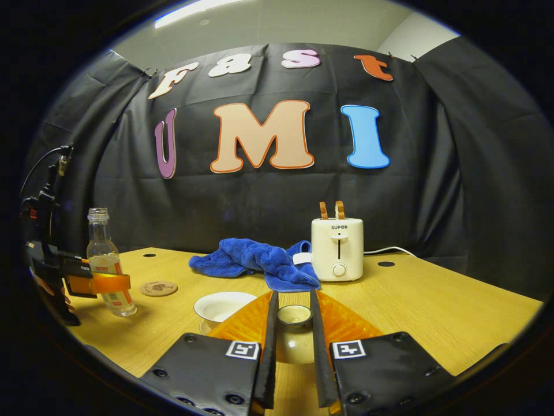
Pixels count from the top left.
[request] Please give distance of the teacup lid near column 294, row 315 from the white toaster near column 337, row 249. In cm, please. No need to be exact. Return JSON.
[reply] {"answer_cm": 31}
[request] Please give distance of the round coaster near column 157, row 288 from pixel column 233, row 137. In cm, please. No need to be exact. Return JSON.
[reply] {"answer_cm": 62}
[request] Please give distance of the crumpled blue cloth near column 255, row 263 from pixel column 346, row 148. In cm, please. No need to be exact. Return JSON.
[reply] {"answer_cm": 54}
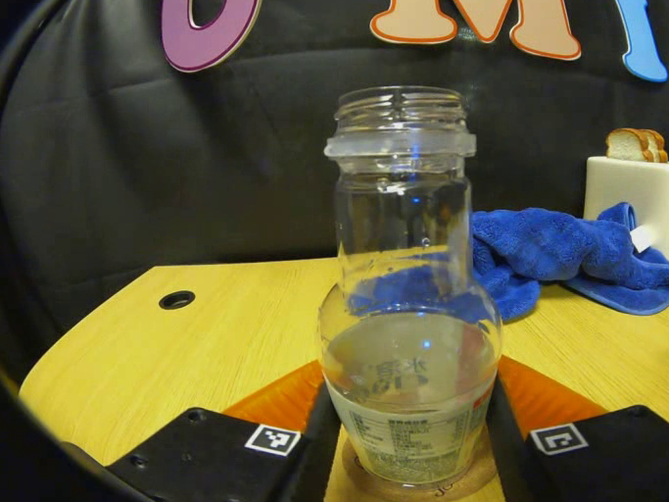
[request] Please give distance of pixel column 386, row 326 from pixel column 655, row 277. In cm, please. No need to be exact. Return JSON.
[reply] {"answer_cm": 33}
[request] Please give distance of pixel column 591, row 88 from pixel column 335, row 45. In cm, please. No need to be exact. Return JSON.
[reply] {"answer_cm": 40}
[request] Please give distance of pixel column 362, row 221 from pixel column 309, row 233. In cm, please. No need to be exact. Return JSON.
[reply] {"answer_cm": 37}
